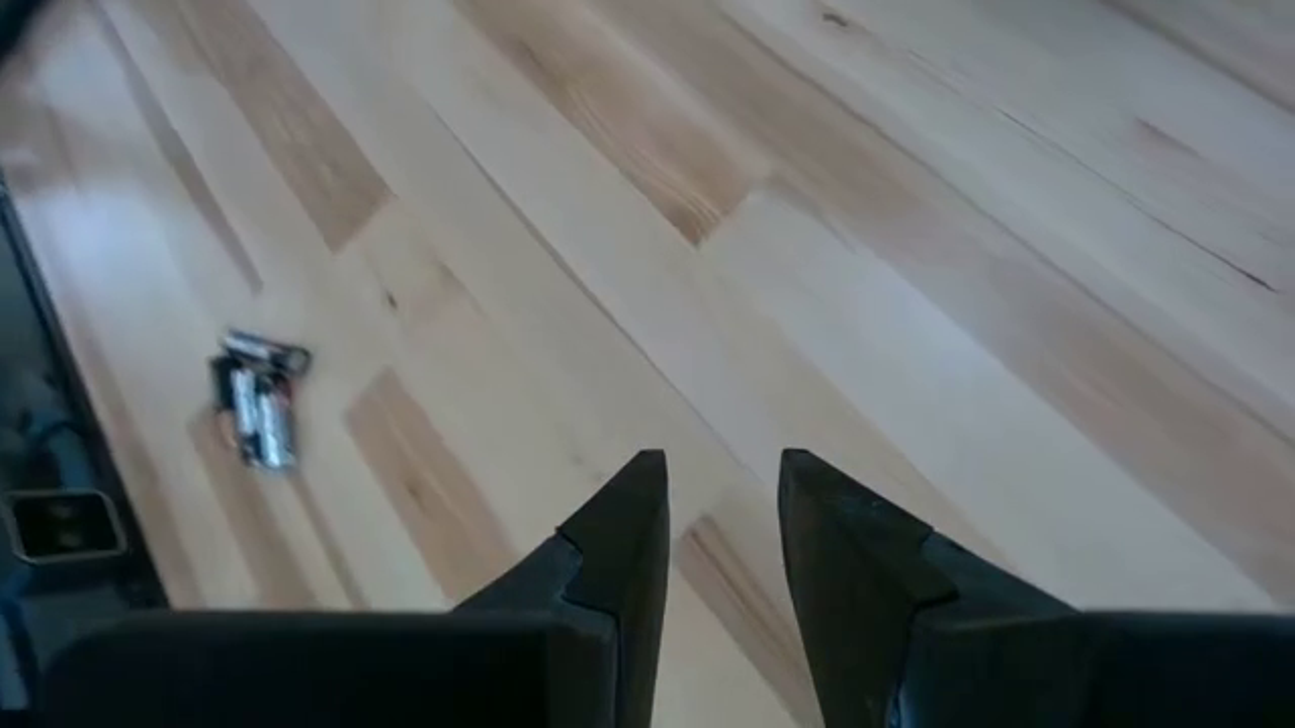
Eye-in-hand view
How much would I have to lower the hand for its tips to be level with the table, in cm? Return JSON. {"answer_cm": 13.1}
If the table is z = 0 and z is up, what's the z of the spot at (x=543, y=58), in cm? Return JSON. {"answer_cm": 0.0}
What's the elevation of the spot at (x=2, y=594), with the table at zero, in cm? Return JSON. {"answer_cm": 5.1}
